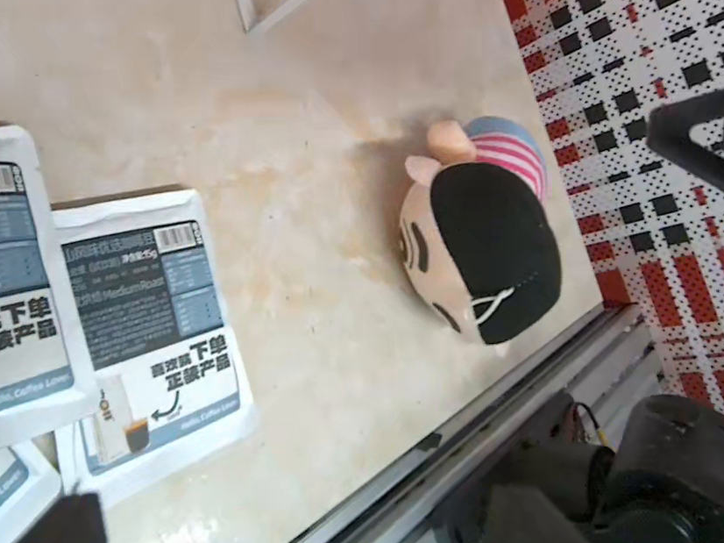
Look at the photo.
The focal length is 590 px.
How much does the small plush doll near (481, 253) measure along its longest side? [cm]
Around 14.7 cm
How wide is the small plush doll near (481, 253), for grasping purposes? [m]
Around 0.090 m
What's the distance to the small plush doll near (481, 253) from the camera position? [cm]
Around 35.9 cm
